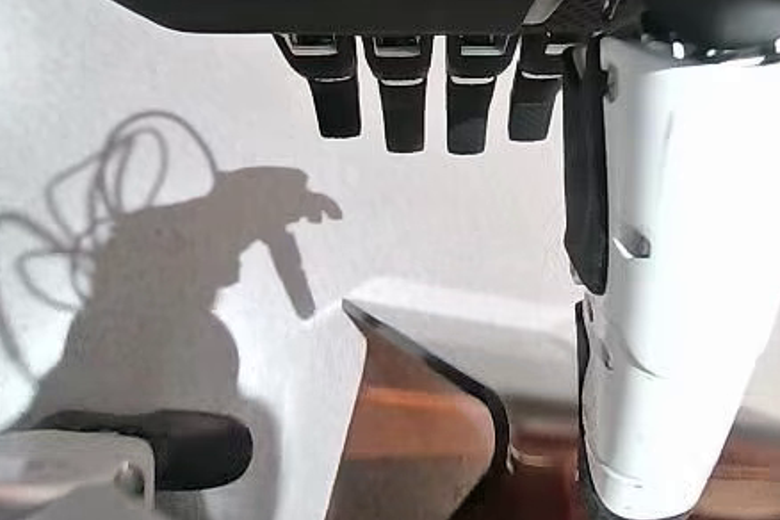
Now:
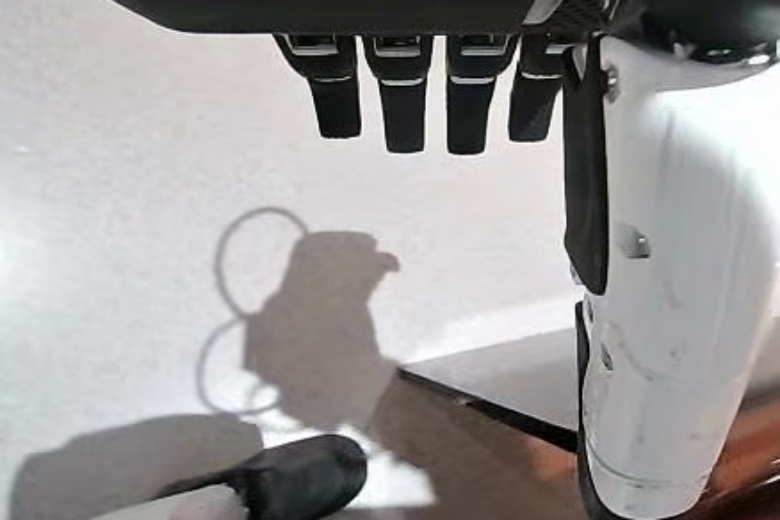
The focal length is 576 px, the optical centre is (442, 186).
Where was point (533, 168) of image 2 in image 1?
[522, 174]
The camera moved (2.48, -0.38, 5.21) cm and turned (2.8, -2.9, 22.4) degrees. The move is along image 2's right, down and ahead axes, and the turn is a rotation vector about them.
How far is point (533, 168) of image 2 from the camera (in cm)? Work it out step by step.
In image 1: (522, 174)
Lens distortion: small
With the camera's turn undone = (522, 174) rotated by (-2.8, 2.9, -22.4) degrees = (546, 166)
Parallax in x = 546 − 533 = 13 px
Pixels from centre = 546 − 442 = 104 px
Depth = (focal length × move right − pixels from centre × move ahead) / parallax = (576 × 2.48 − 104 × 5.21) / 13 = (1428.48 − 541.84) / 13 = 886.64 / 13 = 68.2 cm
